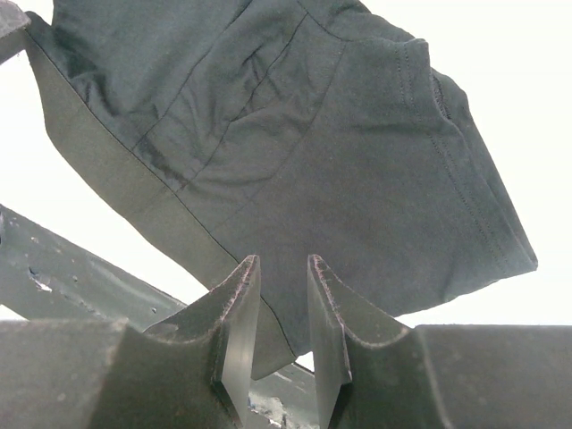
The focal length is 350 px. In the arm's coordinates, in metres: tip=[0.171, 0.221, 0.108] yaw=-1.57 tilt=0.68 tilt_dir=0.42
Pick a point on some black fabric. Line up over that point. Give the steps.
Black fabric: pixel (300, 124)
Going straight down, the gripper lands at: (330, 212)
Offset right in the image ≈ -0.021 m
Offset up in the image ≈ 0.057 m
Image right, in the arm's axes = (cos(yaw), sin(yaw)) = (cos(-1.57), sin(-1.57)) = (0.001, -1.000)
Image up, in the arm's axes = (-sin(yaw), cos(yaw)) = (1.000, 0.001)
Move = offset right · image right + offset up · image up = -0.021 · (0.001, -1.000) + 0.057 · (1.000, 0.001) = (0.057, 0.021) m
Goal = tip + move = (0.171, 0.221) + (0.057, 0.021) = (0.228, 0.242) m
Distance to move = √(0.057² + 0.021²) = 0.061 m
Lined up before moving (within 0.02 m)? 0.061 ≥ 0.02, so no
